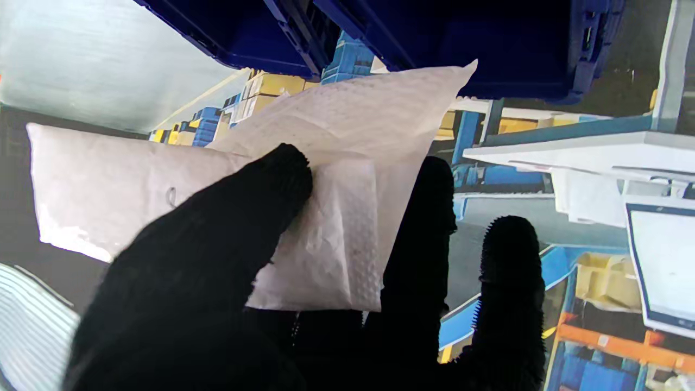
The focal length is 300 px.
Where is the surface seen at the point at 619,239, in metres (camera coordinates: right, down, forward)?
(0.331, 0.045, 0.338)

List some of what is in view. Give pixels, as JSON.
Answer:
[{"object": "mailer", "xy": [304, 206]}]

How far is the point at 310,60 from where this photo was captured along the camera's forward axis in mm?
426

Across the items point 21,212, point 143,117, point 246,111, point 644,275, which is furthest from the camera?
point 21,212

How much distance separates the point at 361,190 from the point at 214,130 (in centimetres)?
52.8

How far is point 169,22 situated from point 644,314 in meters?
0.682

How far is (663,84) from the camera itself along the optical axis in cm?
35.0

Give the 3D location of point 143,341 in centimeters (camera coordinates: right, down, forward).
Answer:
(-3.3, 2.4, 5.1)

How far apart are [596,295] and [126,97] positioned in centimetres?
88.2

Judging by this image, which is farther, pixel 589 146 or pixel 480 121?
pixel 480 121

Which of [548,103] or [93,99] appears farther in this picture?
[93,99]

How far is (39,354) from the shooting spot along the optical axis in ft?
2.119

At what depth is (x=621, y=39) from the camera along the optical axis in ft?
1.196

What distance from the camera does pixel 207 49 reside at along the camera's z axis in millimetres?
484

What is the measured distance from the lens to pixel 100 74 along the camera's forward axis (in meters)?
0.663

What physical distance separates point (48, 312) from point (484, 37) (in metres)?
0.998

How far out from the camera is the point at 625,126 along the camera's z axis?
1.151ft

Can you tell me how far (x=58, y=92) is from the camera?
69.6 cm
